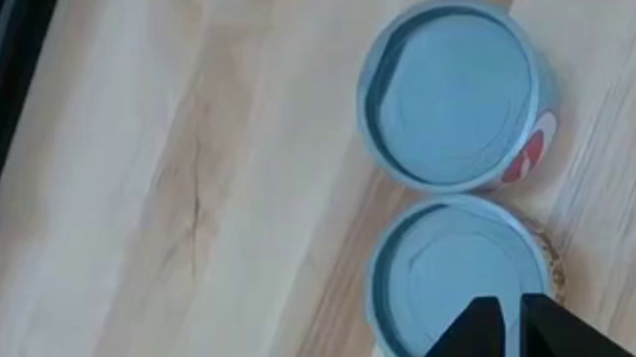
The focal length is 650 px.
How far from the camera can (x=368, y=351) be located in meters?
0.256

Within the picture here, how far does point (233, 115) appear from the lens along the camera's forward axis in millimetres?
297

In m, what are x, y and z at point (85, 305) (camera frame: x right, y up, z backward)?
(-0.109, -0.062, -0.335)

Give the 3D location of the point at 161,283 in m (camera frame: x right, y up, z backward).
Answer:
(-0.069, -0.048, -0.312)

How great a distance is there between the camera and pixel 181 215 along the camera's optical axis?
309 millimetres

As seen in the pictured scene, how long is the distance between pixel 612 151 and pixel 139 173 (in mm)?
214

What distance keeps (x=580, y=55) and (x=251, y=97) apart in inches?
5.54

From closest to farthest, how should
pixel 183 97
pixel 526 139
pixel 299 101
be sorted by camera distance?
pixel 526 139 → pixel 299 101 → pixel 183 97

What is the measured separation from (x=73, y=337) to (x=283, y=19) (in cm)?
18.5

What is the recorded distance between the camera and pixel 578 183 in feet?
0.712

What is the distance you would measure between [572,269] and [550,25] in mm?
89

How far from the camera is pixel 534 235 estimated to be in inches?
8.19

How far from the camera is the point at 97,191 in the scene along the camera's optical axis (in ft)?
1.103

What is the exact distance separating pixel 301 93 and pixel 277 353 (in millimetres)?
110

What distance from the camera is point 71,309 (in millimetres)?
340

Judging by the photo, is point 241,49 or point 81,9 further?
point 81,9

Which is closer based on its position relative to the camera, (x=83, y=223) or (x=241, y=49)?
(x=241, y=49)

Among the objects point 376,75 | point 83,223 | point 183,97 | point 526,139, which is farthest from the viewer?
point 83,223

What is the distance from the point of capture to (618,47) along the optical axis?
0.213 meters

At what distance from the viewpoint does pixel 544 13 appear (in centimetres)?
22.8

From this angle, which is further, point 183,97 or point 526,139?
point 183,97

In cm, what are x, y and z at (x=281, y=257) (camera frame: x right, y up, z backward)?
(-1.4, -3.3, -28.0)

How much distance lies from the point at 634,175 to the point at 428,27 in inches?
3.49
